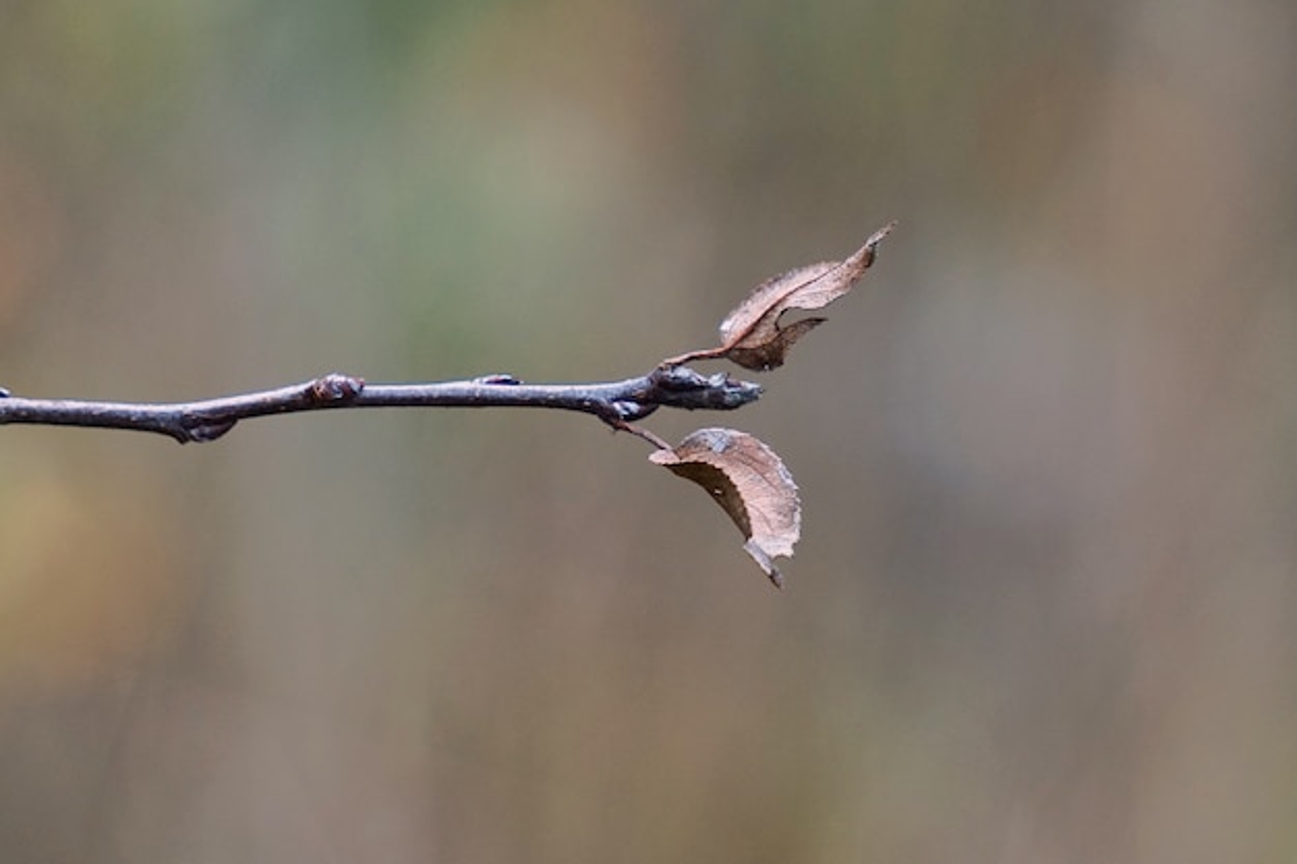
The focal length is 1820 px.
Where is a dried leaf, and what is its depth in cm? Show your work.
Pixel: (777, 299)
Endpoints: (664, 365), (894, 224)
Apparent span = √((894 − 664)² + (365 − 224)²) = 270 px
Real span ≈ 3.1 cm
Depth = focal length × real span / apparent span = 1820 × 3.1 / 270 = 20.9 cm
